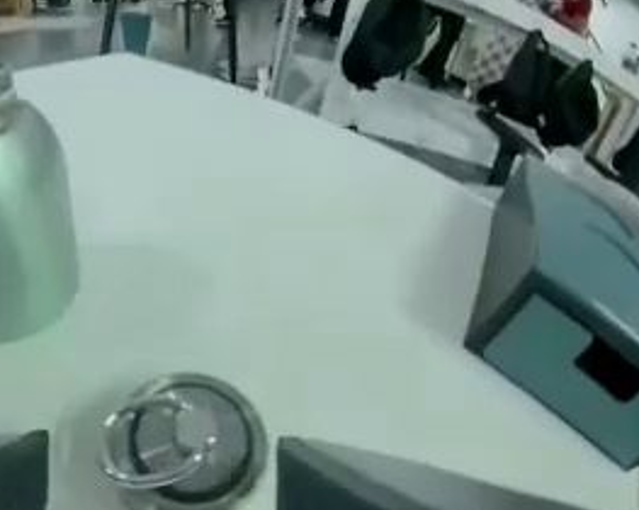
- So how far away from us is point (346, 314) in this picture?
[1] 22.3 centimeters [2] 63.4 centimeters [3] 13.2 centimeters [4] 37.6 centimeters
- 1
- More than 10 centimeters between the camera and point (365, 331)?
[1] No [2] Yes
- 2
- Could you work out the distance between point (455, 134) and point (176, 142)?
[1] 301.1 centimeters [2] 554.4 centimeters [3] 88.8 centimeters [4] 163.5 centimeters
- 3
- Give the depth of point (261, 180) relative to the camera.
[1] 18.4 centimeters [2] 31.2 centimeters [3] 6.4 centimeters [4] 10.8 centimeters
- 2
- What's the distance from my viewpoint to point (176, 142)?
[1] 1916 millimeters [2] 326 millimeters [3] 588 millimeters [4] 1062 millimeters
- 2
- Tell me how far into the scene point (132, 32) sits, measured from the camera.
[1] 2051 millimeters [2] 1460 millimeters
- 1
